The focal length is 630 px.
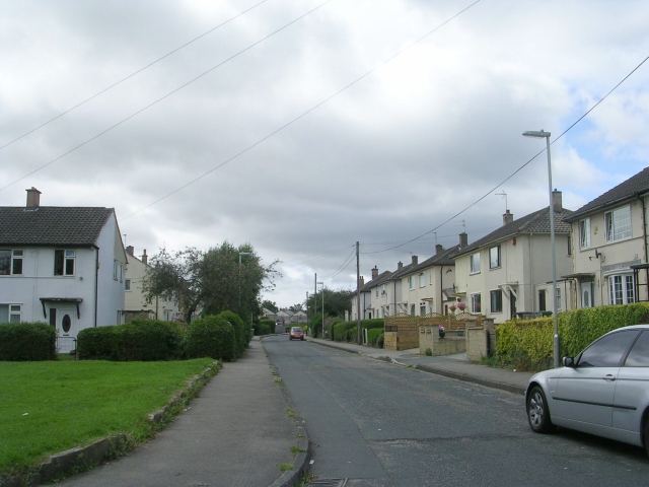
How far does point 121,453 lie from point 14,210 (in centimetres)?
3145

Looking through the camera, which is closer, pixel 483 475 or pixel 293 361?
pixel 483 475

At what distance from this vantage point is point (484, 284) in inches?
1452

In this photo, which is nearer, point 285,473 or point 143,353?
point 285,473

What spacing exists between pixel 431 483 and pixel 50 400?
755cm

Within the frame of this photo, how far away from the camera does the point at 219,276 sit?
35562 millimetres

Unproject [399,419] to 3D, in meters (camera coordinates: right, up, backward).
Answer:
(1.31, -3.10, -11.08)

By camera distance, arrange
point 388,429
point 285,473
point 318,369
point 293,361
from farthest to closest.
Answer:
point 293,361 > point 318,369 > point 388,429 > point 285,473

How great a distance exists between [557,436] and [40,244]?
95.4 ft

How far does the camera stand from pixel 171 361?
75.5 feet

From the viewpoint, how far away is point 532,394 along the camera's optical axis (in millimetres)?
9805

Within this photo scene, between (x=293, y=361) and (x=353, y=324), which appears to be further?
(x=353, y=324)

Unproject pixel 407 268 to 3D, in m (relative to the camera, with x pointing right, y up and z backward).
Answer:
(8.76, -2.63, -66.62)

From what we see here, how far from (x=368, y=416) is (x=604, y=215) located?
17065mm

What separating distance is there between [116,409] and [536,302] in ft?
85.5

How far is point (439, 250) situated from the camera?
57.7 meters

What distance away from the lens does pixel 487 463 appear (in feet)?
24.8

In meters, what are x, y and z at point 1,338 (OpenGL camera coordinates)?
(-12.66, -3.72, -24.64)

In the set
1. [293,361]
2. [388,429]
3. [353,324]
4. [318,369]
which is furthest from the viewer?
[353,324]

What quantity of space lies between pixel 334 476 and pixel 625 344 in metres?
4.07

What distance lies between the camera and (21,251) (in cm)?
3231

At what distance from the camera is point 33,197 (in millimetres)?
35562

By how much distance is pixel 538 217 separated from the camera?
3341 centimetres
